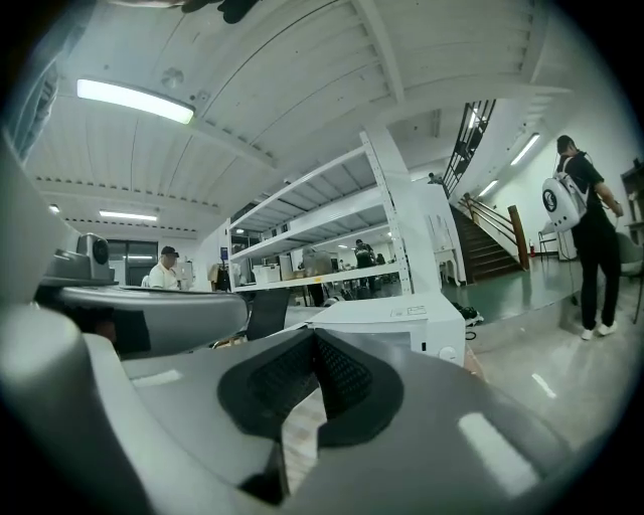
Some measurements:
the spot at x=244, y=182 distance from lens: 2.46 meters
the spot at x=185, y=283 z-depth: 3.41 meters
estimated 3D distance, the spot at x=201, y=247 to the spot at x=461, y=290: 6.63 meters
